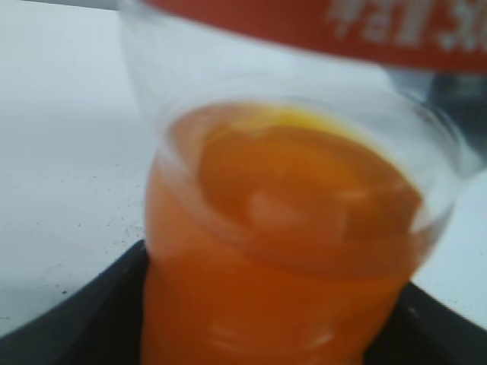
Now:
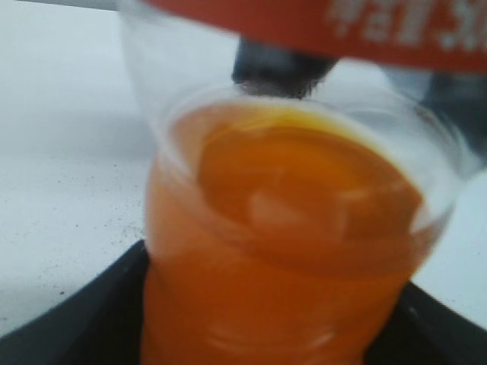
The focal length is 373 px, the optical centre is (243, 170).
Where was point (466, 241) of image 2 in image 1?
[468, 243]
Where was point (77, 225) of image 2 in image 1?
[79, 225]
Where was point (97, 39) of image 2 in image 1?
[99, 40]
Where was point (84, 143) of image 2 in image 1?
[86, 143]
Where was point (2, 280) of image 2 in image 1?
[4, 280]
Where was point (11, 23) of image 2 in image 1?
[12, 23]
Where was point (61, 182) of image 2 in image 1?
[63, 181]
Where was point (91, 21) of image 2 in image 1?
[93, 22]
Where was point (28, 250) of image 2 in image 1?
[30, 250]
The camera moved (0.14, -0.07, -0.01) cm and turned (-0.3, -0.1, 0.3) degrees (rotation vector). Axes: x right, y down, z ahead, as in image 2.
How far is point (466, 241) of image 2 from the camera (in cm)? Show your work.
Same point in image 1: (468, 243)
Lens distortion: small
Corrected for the turn = (468, 243) rotated by (0.3, 0.1, -0.3) degrees = (469, 240)
Parallax in x = 469 - 466 = 3 px, too small to triangulate
Depth ≈ 19.3 cm
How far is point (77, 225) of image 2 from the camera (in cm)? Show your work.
Same point in image 1: (79, 225)
Lens distortion: small
Corrected for the turn = (79, 225) rotated by (0.3, 0.1, -0.3) degrees = (80, 224)
Parallax in x = 80 - 77 = 3 px, too small to triangulate
Depth ≈ 16.6 cm
